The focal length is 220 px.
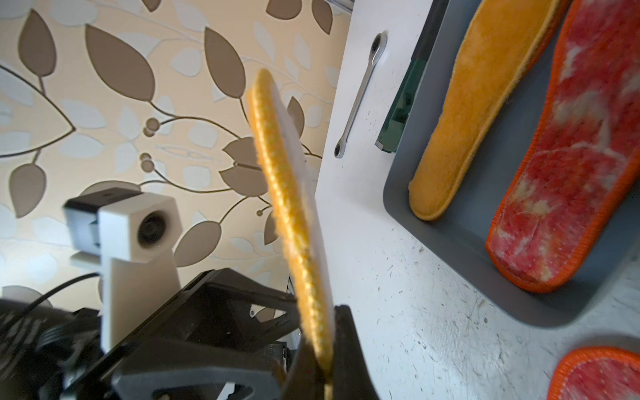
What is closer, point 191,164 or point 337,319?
point 337,319

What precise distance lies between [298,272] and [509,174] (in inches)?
7.69

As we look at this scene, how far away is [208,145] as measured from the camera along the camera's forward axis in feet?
1.86

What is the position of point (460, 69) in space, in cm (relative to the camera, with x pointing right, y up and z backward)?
(13.2, 11.5, -21.8)

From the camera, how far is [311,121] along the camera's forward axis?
643 millimetres

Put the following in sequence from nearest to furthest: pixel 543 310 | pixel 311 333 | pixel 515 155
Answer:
pixel 311 333, pixel 543 310, pixel 515 155

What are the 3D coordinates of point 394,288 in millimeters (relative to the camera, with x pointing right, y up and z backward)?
(87, -109, -281)

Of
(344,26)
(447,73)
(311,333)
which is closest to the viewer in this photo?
(311,333)

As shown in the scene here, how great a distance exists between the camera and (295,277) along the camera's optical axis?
0.07 m

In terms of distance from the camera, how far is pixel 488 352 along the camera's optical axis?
0.18 meters

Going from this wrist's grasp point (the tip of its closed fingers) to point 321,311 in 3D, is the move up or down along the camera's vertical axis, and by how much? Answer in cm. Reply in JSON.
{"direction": "up", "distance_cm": 1.7}

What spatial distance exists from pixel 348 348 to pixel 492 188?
0.611 feet

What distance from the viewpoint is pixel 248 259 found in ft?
2.18

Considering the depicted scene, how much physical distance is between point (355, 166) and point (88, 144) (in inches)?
22.73

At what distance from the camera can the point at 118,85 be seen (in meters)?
0.48

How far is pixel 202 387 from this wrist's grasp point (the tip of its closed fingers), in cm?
8.5

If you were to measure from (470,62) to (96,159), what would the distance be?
0.70 m

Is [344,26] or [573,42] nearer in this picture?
[573,42]

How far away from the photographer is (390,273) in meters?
0.29

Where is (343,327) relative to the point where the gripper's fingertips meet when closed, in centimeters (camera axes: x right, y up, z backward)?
(0.6, 0.5, 1.3)

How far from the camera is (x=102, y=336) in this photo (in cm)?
12.7

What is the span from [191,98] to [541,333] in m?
0.67

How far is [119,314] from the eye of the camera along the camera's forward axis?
130mm

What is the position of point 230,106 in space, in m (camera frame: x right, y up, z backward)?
(-0.239, 0.210, -0.566)

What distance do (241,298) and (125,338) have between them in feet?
0.22

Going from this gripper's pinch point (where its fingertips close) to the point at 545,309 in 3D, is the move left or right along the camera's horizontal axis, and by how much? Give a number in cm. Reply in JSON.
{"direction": "right", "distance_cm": 13.9}
